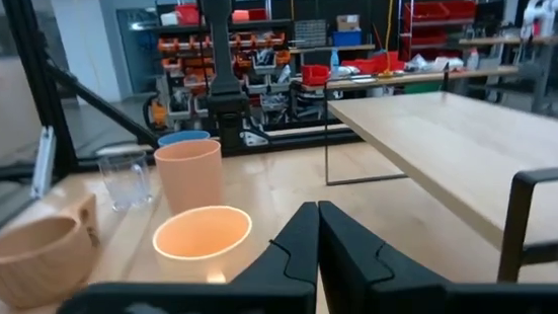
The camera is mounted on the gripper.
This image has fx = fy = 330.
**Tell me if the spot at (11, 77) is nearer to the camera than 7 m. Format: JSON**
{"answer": true}

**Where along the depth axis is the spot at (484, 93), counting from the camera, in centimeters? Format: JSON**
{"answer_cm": 378}

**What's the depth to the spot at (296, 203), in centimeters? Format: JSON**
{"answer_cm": 52}

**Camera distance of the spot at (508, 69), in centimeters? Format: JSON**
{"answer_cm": 266}

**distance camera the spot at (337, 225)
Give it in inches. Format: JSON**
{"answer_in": 3}

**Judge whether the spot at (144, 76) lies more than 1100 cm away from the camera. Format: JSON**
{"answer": false}

